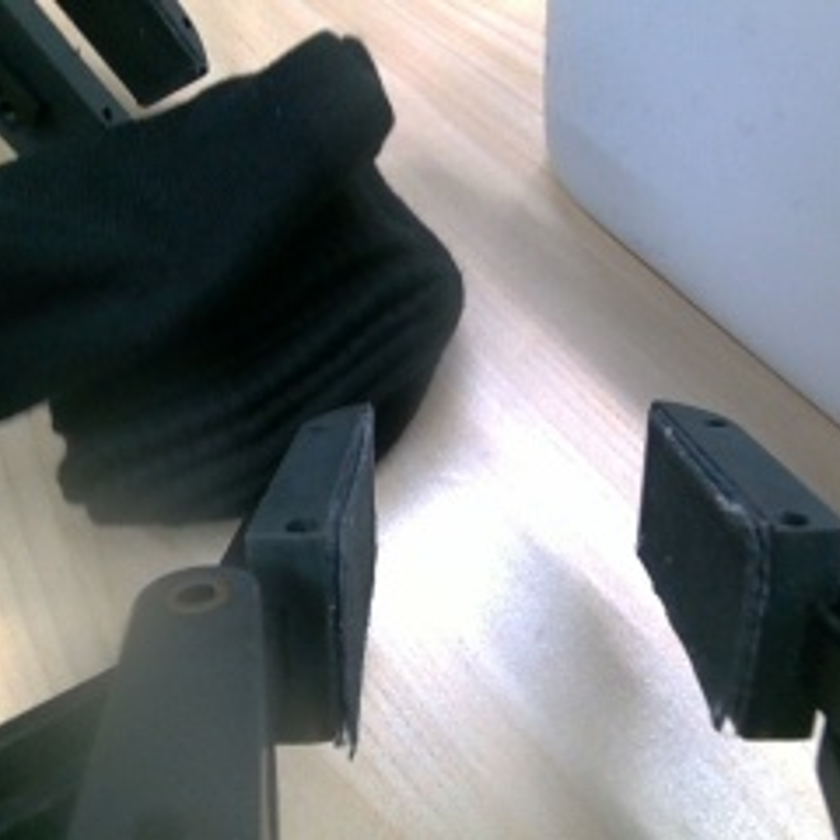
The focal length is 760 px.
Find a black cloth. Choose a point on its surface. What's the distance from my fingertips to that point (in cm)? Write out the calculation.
Where the fingertips would meet: at (503, 463), depth ~ 11.2 cm
Black cloth: at (183, 278), depth ~ 12.2 cm
Forward = object depth - fingertip depth = 12.2 - 11.2 = 1.0 cm
Right of the fingertips ~ -5.1 cm
Down from the fingertips ~ -2.9 cm
Distance = sqrt(forward**2 + right**2 + down**2) = sqrt(1.0**2 + (-5.1)**2 + (-2.9)**2) = 6.0 cm
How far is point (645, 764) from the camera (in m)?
0.117
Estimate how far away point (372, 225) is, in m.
0.146
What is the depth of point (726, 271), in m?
0.144
